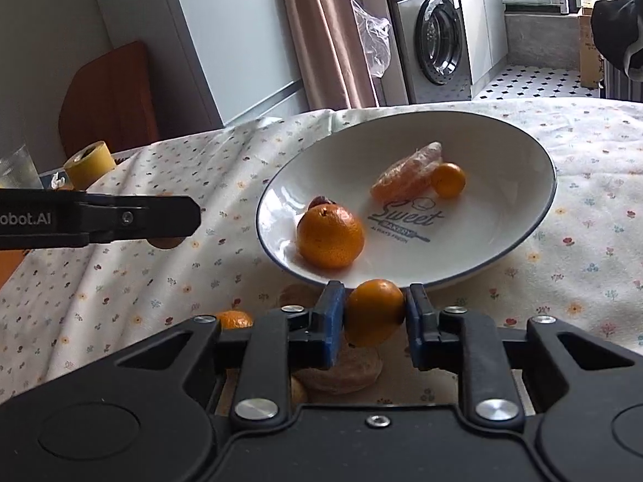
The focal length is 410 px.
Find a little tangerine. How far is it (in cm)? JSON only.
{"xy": [447, 179], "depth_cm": 29.2}
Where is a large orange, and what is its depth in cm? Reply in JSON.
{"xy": [330, 236], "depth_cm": 24.6}
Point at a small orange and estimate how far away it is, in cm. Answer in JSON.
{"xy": [374, 311], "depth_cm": 12.1}
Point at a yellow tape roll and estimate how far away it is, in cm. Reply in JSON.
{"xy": [89, 161], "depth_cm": 48.2}
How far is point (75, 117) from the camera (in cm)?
102.5
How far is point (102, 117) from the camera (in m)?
1.001
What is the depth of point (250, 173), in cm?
40.2
